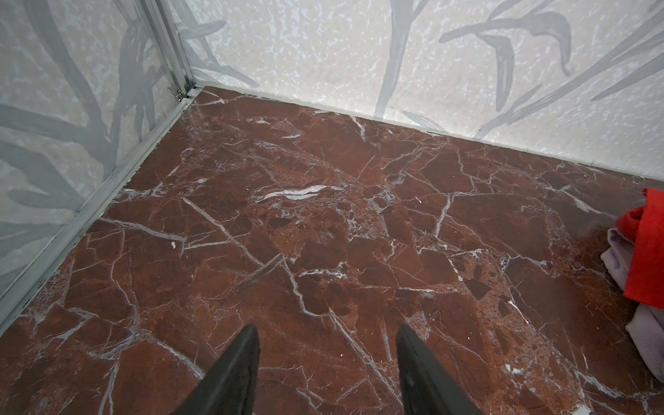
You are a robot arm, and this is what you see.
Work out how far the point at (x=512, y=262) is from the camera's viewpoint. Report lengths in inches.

12.1 in.

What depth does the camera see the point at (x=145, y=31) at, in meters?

0.378 m.

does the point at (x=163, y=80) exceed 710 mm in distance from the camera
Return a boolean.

False

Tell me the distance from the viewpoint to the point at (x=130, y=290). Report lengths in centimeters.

23.9 cm.

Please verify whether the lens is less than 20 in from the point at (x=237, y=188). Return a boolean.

True

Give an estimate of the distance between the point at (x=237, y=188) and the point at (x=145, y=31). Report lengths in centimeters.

30.3 cm.

